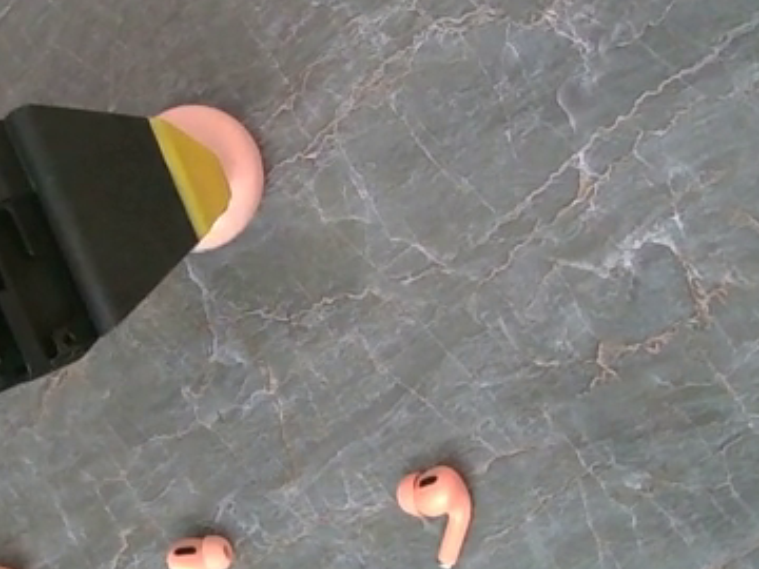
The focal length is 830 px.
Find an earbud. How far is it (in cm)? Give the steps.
Position in the image: (426, 494)
Edges: (418, 473), (463, 539)
Size in the image = √((463 − 418)² + (539 − 473)²) = 80 px
True size ≈ 2.5 cm
Distance from the camera = focal length × true size ÷ size in the image = 830 × 2.5 ÷ 80 = 25.9 cm
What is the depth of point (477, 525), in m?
0.26
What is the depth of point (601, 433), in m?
0.24
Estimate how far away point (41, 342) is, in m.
0.19
